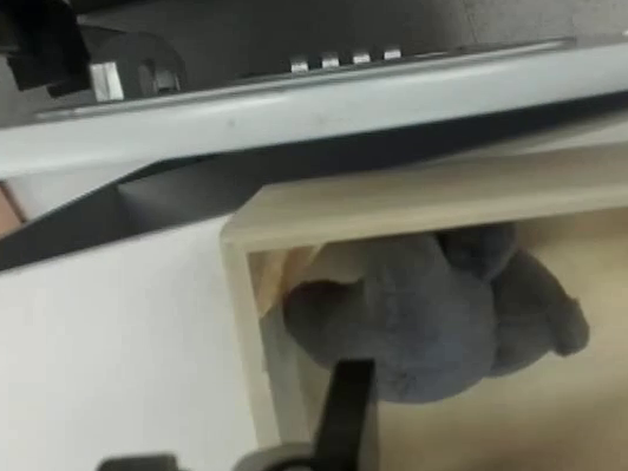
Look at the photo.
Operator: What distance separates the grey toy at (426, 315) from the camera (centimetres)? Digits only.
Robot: 16.9
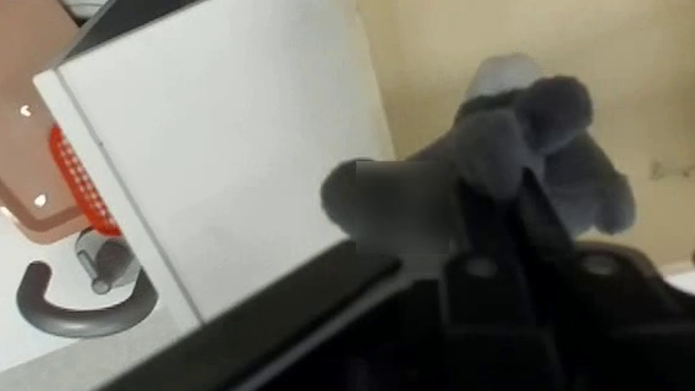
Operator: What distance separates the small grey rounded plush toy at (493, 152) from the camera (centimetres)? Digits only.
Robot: 16.3
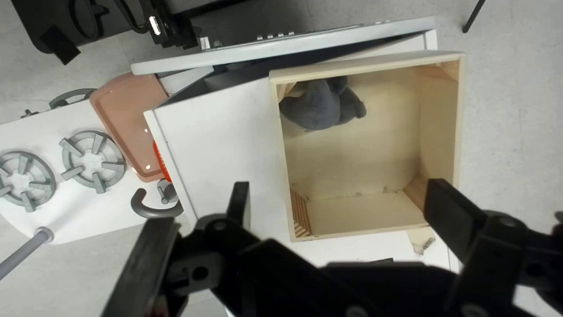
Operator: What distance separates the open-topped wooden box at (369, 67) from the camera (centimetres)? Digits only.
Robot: 21.6
